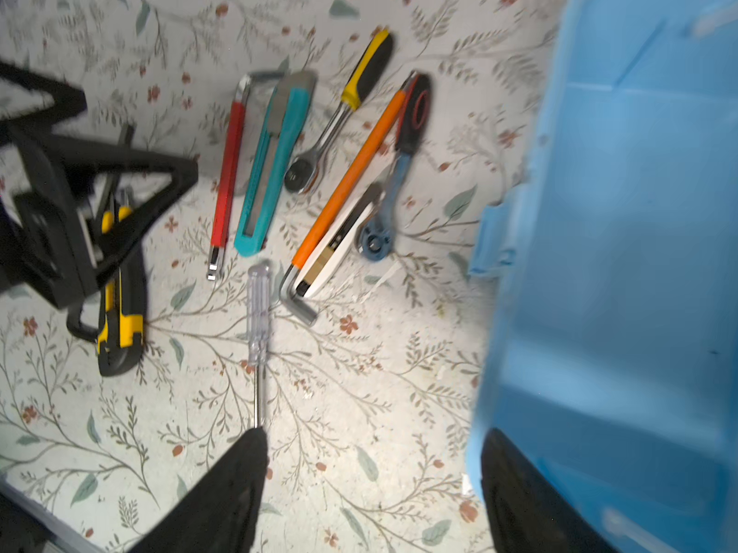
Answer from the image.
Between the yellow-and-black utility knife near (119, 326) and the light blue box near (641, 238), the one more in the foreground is the light blue box.
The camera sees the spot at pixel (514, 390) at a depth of 21.0 cm.
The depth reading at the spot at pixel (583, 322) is 20.6 cm.
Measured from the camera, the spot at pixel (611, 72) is 20.5 cm away.
